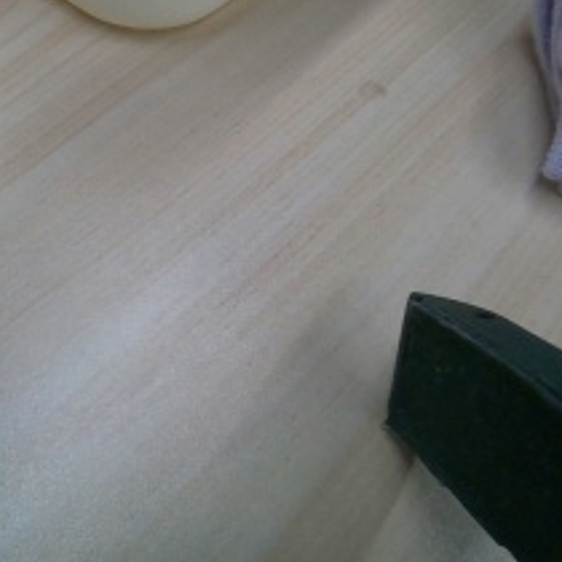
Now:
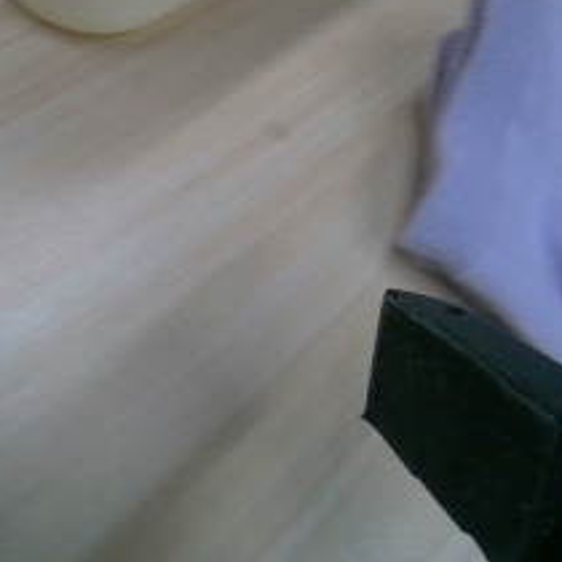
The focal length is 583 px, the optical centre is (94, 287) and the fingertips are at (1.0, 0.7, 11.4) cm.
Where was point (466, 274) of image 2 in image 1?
out of view
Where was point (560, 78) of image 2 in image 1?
out of view
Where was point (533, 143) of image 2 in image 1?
out of view
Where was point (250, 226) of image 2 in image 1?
[367, 184]
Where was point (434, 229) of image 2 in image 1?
out of view
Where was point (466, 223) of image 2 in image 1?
out of view
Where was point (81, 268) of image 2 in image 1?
[194, 251]
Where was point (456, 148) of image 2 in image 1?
out of view
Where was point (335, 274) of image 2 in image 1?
[476, 219]
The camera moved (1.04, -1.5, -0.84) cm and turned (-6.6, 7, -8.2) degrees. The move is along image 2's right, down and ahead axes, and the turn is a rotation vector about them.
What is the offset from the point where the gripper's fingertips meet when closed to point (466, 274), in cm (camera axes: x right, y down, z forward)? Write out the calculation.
Same point in image 1: out of view, so can't triangulate
Depth ≈ 13.2 cm
Right of the camera = (x − centre x) × depth / focal length = (466 − 94) × 13.2 / 583 = 8.4 cm
Down from the camera = (y − centre y) × depth / focal length = (274 − 287) × 13.2 / 583 = -0.3 cm
Offset = (right, down, depth) − fingertips = (8.4, -0.3, 13.2) − (1.0, 0.7, 11.4) = (7.4, -1.0, 1.8) cm
Would the fingertips close on that exact spot? no
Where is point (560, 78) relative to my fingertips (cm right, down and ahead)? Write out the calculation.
Same point in image 1: out of view, so can't triangulate
Depth ≈ 16.4 cm
Right of the camera ≈ 13.3 cm
Down from the camera ≈ -5.9 cm
Offset = (right, down, depth) − fingertips = (13.3, -5.9, 16.4) − (1.0, 0.7, 11.4) = (12.3, -6.6, 5.0) cm
Would the fingertips close on that exact spot? no
